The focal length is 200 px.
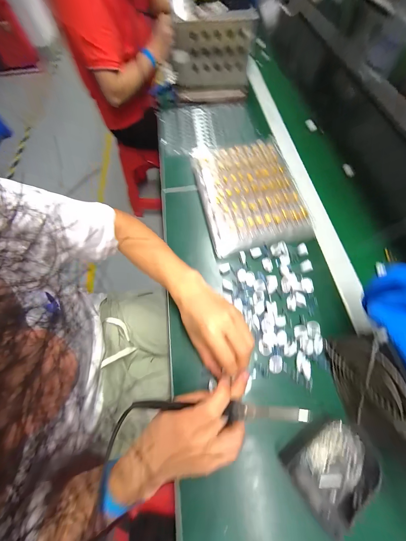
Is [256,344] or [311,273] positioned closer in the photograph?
[256,344]

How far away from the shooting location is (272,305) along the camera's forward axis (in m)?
0.329

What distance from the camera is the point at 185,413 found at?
22.8 centimetres

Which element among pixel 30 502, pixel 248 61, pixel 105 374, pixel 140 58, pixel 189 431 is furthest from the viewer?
pixel 140 58

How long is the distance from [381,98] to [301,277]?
0.705 metres

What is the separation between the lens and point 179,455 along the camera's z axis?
0.752ft

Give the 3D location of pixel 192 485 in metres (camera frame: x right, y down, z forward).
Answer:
(-0.020, 0.407, 0.380)

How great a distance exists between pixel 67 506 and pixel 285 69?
1248 millimetres

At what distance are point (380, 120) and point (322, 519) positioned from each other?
1013mm

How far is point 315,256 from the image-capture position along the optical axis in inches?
14.25

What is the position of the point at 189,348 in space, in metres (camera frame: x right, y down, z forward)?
(-0.022, 0.123, 0.317)

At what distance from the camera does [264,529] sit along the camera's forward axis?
0.321 metres

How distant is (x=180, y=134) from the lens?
0.663 m

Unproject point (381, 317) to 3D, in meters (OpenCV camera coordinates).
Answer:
(0.211, 0.055, 0.238)

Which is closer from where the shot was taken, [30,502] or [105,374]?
[30,502]

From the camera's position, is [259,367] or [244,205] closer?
[259,367]

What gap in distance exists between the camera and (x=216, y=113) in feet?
1.948

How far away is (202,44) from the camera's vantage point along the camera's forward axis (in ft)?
1.775

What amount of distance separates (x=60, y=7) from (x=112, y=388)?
924 mm

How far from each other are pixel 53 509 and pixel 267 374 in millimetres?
352

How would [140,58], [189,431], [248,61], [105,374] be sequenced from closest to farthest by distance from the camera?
[189,431] → [105,374] → [248,61] → [140,58]

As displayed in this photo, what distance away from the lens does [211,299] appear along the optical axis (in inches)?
10.92

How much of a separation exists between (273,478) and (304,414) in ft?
0.976
